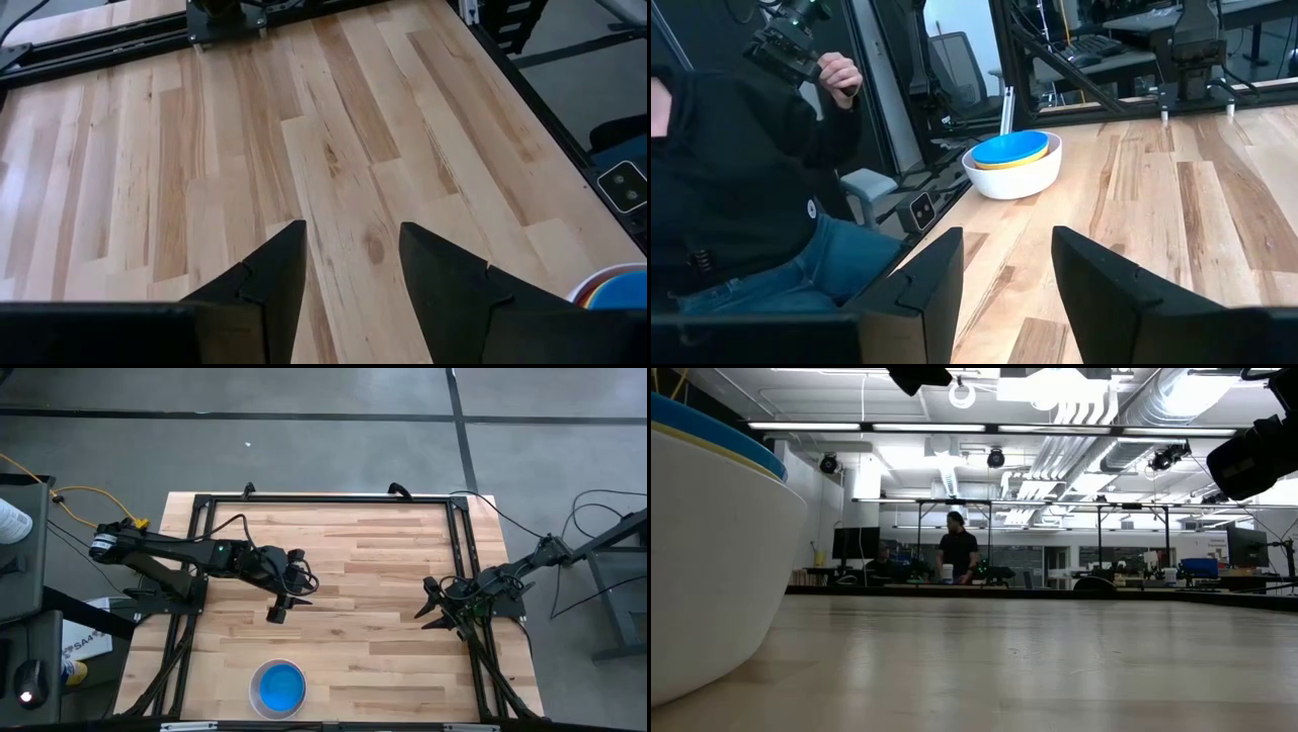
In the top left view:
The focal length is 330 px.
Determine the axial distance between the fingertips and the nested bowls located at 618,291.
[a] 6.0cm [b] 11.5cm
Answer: [b]
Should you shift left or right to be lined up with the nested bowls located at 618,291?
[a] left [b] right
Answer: [b]
